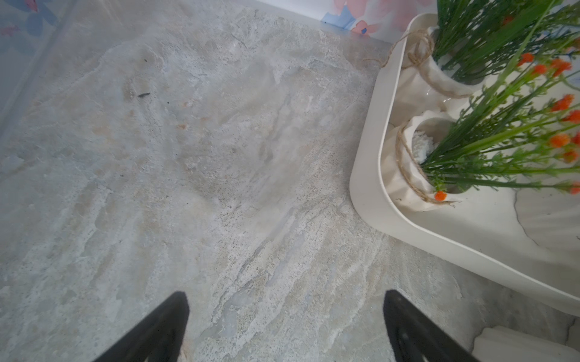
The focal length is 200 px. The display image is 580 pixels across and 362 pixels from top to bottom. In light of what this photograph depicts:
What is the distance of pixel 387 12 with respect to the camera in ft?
1.023

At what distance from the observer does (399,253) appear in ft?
0.794

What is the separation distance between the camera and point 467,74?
220 millimetres

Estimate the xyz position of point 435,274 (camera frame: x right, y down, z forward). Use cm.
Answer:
(18.0, 10.3, 24.4)

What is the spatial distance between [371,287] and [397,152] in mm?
142

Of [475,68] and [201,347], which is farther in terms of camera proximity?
[475,68]

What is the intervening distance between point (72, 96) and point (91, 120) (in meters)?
0.034

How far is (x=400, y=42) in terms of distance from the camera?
0.745 feet

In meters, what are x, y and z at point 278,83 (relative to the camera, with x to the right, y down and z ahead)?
(-0.011, -0.125, 0.270)

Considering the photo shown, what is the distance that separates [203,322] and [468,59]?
36.2 centimetres

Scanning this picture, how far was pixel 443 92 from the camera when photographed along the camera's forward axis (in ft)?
0.719

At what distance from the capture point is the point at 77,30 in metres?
0.237

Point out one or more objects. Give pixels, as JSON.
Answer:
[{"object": "box", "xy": [367, 175]}]

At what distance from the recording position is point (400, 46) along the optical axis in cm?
22.4

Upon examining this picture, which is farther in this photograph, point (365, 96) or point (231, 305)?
point (365, 96)

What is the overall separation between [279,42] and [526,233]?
0.425 metres

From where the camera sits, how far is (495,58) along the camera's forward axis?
19.8 cm
